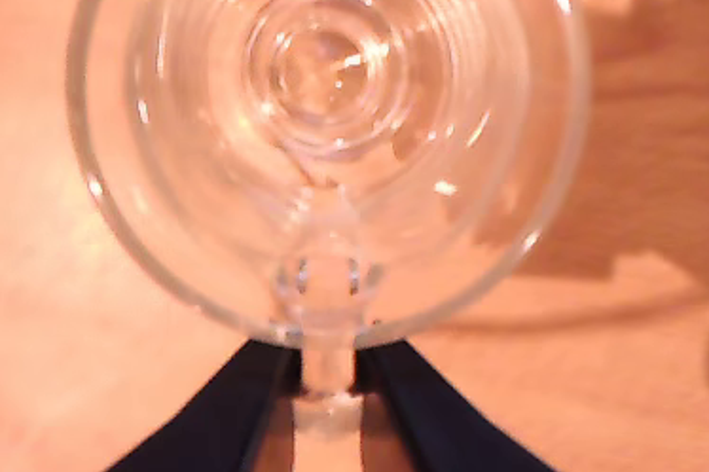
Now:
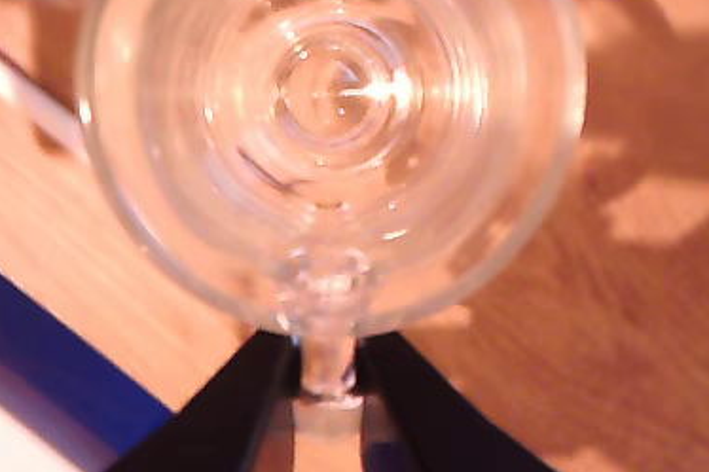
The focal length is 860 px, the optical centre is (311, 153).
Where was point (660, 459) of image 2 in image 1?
out of view
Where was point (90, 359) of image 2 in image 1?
out of view
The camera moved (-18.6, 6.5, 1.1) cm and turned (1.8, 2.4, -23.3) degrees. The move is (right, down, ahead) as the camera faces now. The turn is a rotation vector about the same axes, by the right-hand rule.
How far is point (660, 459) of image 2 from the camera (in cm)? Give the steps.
Match in image 1: out of view, so can't triangulate
Estimated depth ≈ 22.7 cm
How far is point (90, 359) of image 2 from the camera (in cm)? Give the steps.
Match in image 1: out of view, so can't triangulate
Estimated depth ≈ 25.3 cm
